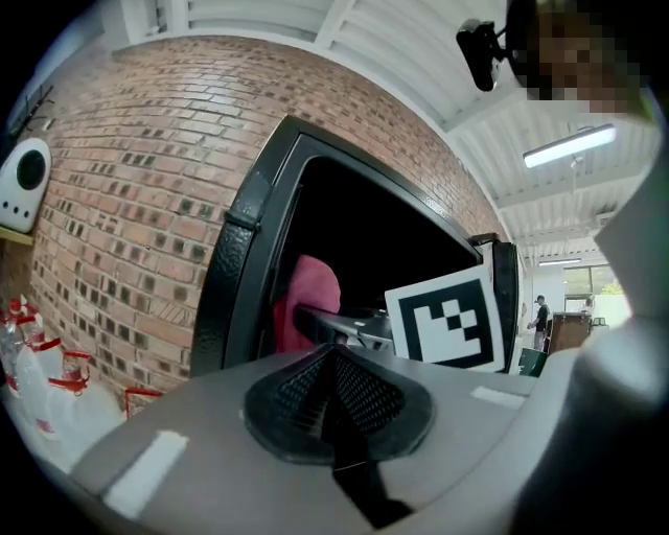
Query: Distance of the spot at (285, 199) relative to the spot at (410, 183)? I need it in inches. Leave out the unit.
Result: 5.6
Query: From the camera's point of view, how much farther is the spot at (415, 167) than the spot at (410, 183)? I need it in inches. Leave out the unit.
Result: 24.3
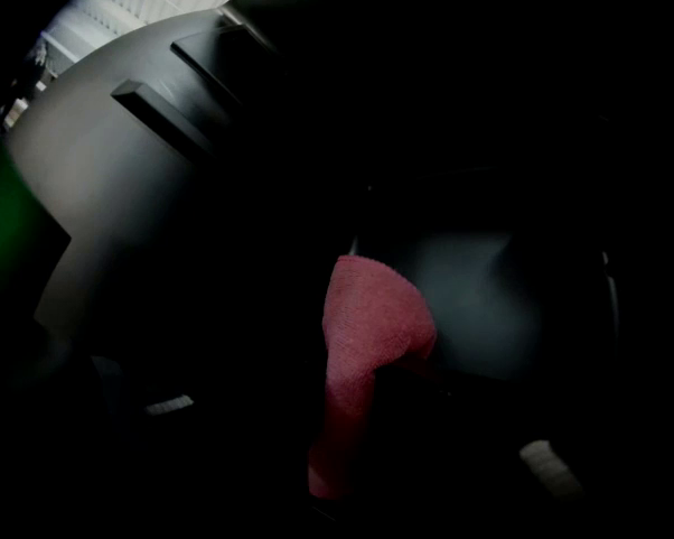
Query: Distance of the spot at (354, 247) relative to the spot at (495, 288)? I need it in inches. Leave out the unit.
Result: 6.2
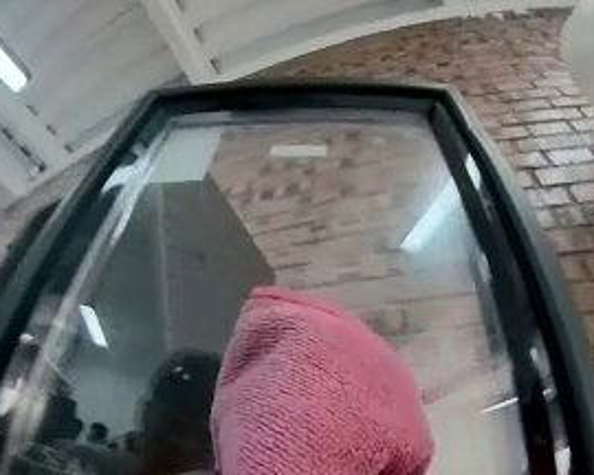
Query: Distance of the spot at (293, 319) relative to the spot at (251, 133)? I need it in inches. Leave out the unit.
Result: 11.8
